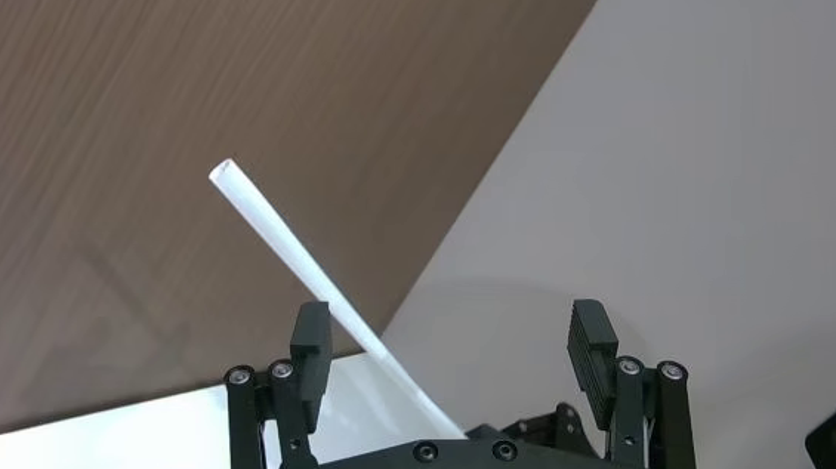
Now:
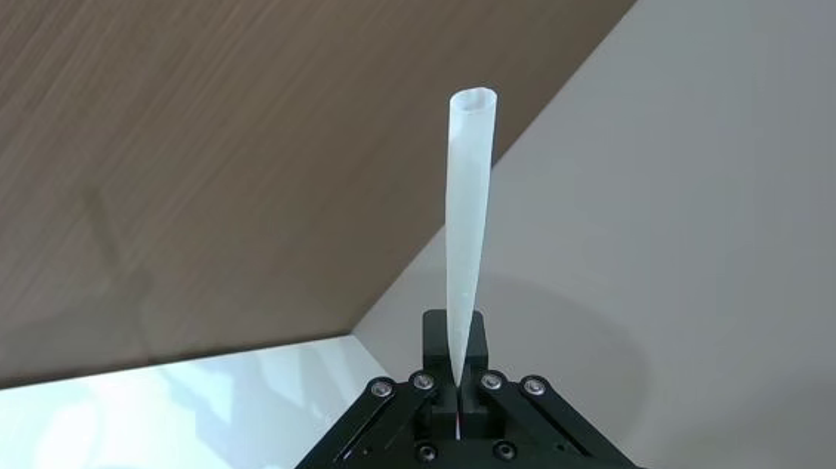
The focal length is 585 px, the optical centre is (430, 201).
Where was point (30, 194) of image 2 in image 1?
[76, 250]
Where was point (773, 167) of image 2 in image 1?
[735, 144]
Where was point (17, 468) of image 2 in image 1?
out of view
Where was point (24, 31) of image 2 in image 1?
[60, 125]
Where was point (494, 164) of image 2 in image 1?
[484, 175]
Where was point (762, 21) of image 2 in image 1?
[707, 12]
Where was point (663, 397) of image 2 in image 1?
hidden
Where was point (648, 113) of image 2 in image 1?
[616, 109]
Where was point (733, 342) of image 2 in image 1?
[722, 310]
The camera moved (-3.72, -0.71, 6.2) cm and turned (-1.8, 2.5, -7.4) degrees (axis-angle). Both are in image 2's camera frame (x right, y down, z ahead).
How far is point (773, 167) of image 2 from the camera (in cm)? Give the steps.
Match in image 1: (735, 144)
Lens distortion: small
Without the rotation = (735, 144) rotated by (1.8, -2.5, 7.4) degrees = (710, 164)
Shift in x = 710 - 773 = -63 px
Pixels from centre = 710 - 430 = 280 px
Depth = (focal length * move right - pixels from centre * move ahead) / shift = (585 * (-3.72) - 280 * 6.2) / (-63) = (-2176.2 - 1736) / (-63) = -3912.2 / (-63) = 62.1 cm
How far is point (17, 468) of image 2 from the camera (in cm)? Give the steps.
Match in image 1: out of view, so can't triangulate
Estimated depth: about 33.6 cm
